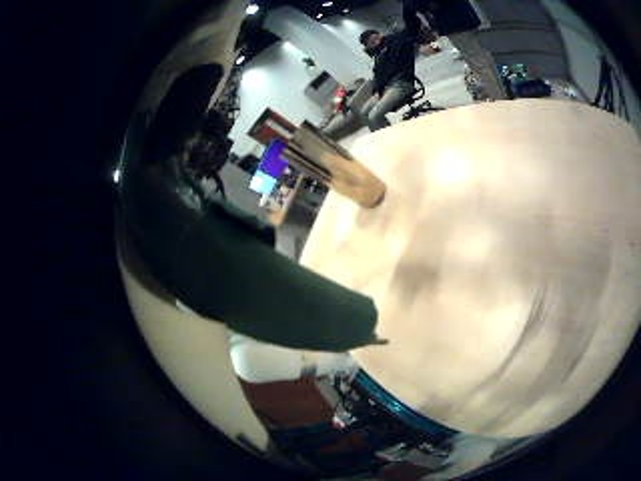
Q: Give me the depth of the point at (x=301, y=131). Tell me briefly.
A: The range from the camera to the point at (x=301, y=131) is 255 mm.
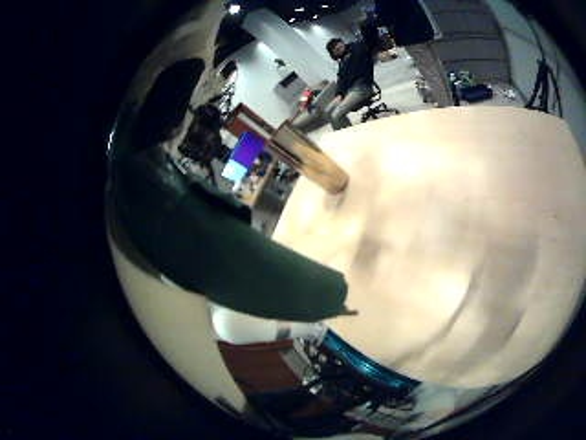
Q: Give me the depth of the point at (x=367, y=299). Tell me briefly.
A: The range from the camera to the point at (x=367, y=299) is 238 mm.
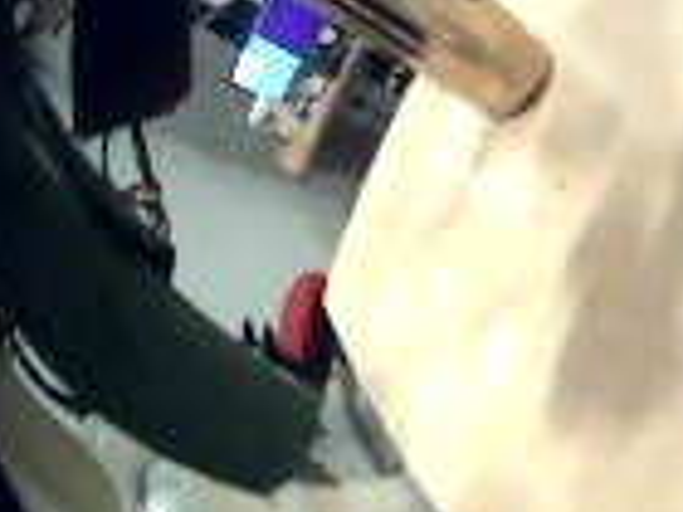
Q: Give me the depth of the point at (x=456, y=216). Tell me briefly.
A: The range from the camera to the point at (x=456, y=216) is 344 mm.
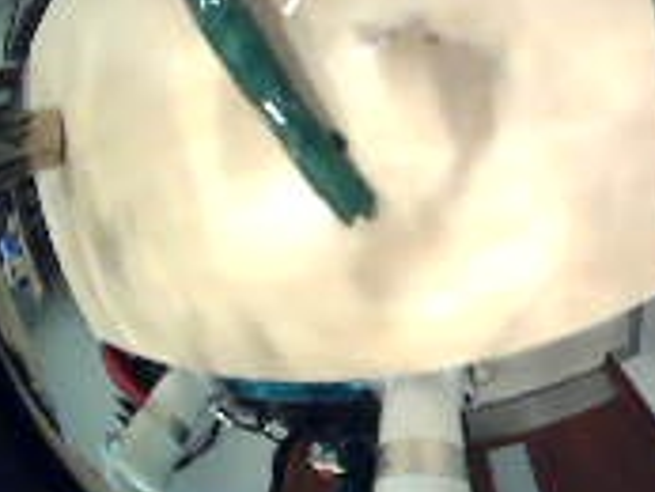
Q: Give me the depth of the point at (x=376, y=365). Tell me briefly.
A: The range from the camera to the point at (x=376, y=365) is 333 mm.
